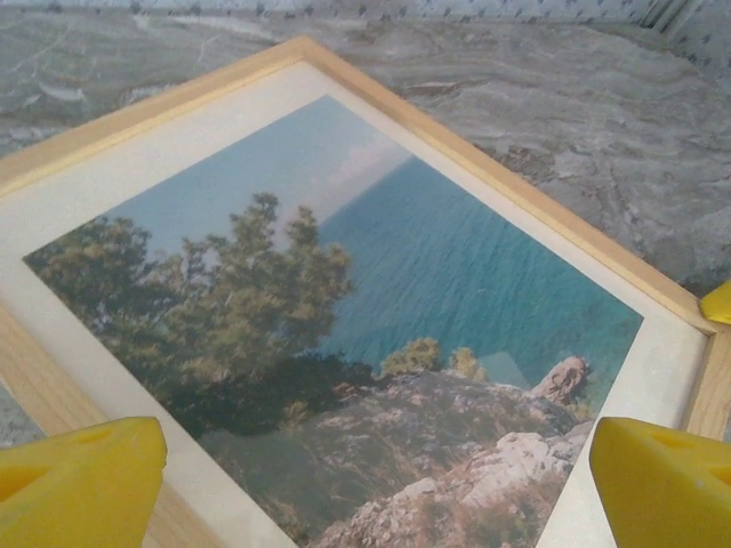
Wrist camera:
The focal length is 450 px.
I want the one farther from the camera, the spot at pixel (120, 486) or the spot at pixel (94, 284).
the spot at pixel (94, 284)
From this vantage point, how far off is the spot at pixel (688, 348)? Report lengths in m.
around 0.321 metres
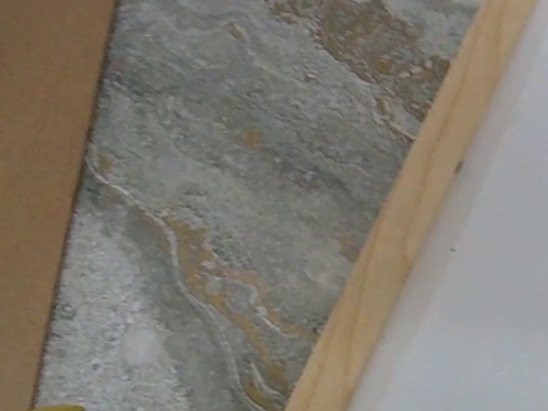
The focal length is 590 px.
I want the one farther from the camera, the spot at pixel (14, 32) or the spot at pixel (518, 187).
the spot at pixel (14, 32)
From this vantage point, how far off is the spot at pixel (199, 216)? Report lengths in m.
around 0.195 metres
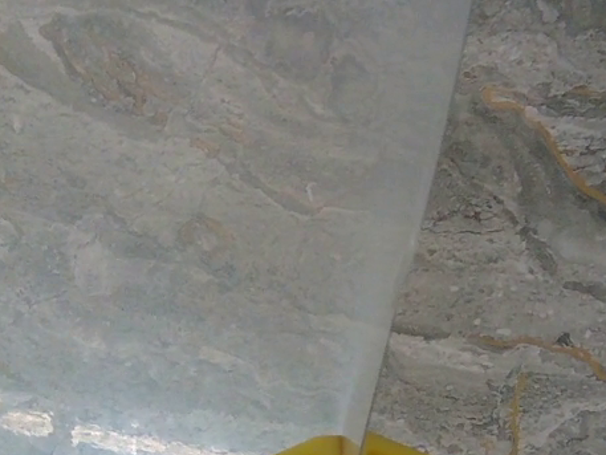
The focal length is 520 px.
I want the one farther from the camera, the spot at pixel (11, 167) or the spot at pixel (447, 199).
the spot at pixel (11, 167)
From this vantage point, how far off is the spot at pixel (81, 407)? Report lengths in m.
around 0.164 metres
